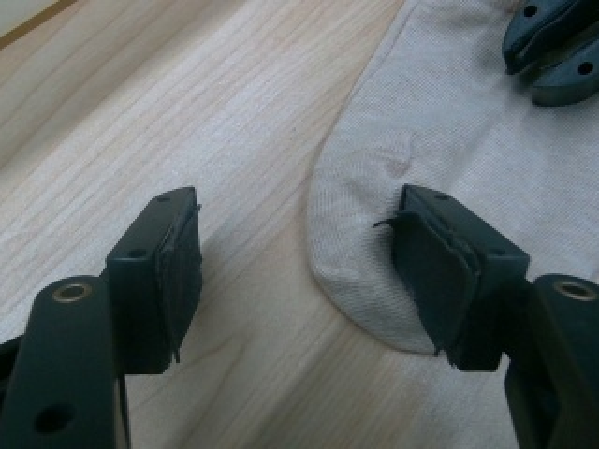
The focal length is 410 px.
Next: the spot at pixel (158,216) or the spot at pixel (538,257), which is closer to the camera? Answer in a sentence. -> The spot at pixel (158,216) is in front.
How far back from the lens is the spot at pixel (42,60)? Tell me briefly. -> 5.0 in.
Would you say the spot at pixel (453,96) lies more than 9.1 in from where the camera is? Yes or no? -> no
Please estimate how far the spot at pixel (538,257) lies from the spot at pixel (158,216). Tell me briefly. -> ~3.7 in
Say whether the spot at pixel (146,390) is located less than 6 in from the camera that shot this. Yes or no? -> yes
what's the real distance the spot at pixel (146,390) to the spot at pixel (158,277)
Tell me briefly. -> Roughly 1.7 in.
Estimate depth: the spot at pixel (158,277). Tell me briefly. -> Roughly 2.6 in from the viewpoint.
